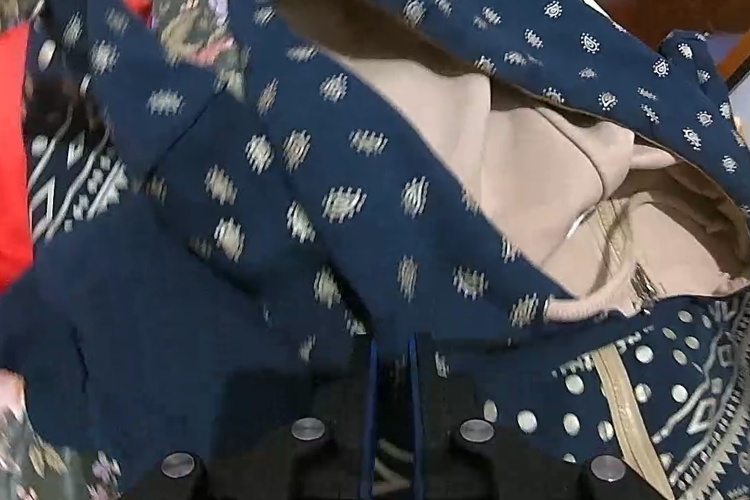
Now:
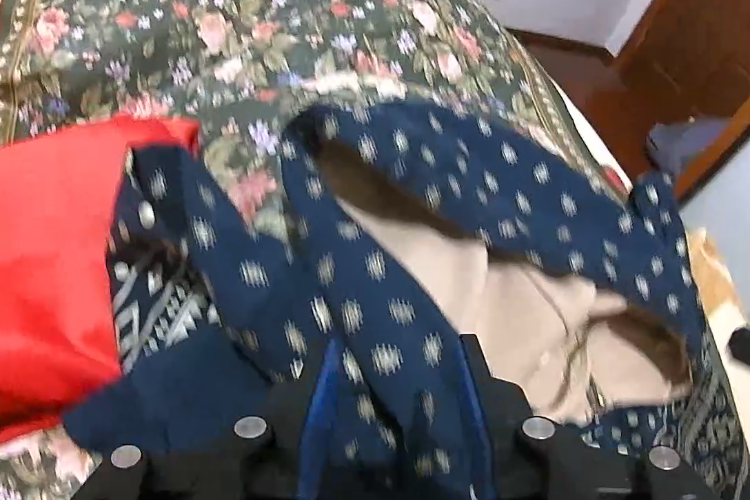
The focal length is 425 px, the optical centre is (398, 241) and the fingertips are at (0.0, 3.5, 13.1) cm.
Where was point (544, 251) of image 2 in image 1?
[565, 88]
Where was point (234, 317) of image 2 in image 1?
[138, 162]
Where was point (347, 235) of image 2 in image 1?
[298, 57]
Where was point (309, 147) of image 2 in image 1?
out of view
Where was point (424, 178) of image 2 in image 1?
out of view
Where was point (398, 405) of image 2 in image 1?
[368, 286]
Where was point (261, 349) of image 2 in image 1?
[170, 198]
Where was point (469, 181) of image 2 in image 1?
[463, 10]
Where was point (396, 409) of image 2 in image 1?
[364, 294]
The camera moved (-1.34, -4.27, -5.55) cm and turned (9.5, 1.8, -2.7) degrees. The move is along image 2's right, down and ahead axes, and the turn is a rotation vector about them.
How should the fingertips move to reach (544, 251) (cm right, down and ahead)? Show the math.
Match in image 1: (565, 88)
Lens distortion: too large to triangulate
Depth ≈ 23.8 cm
Right of the camera ≈ 8.6 cm
Down from the camera ≈ 0.6 cm
Offset = (right, down, depth) - fingertips = (8.6, 0.6, 23.8) - (0.0, 3.5, 13.1) = (8.6, -2.9, 10.7) cm
Would the fingertips close on that exact spot? no
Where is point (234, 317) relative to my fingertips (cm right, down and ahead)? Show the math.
Match in image 1: (138, 162)
Lens distortion: too large to triangulate
Depth ≈ 17.5 cm
Right of the camera ≈ -7.2 cm
Down from the camera ≈ 3.3 cm
Offset = (right, down, depth) - fingertips = (-7.2, 3.3, 17.5) - (0.0, 3.5, 13.1) = (-7.2, -0.2, 4.4) cm
Would the fingertips close on that exact spot? no
